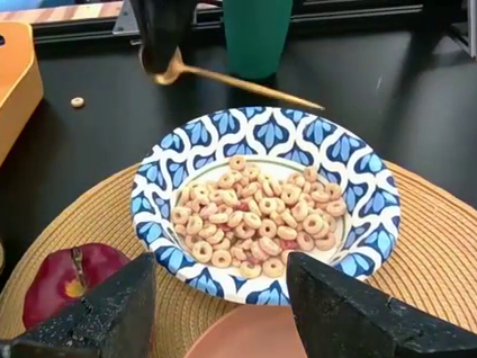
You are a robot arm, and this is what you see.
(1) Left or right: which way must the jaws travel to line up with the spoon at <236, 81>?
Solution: right
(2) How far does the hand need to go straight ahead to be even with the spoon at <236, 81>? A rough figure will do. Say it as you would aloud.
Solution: thirty-five centimetres
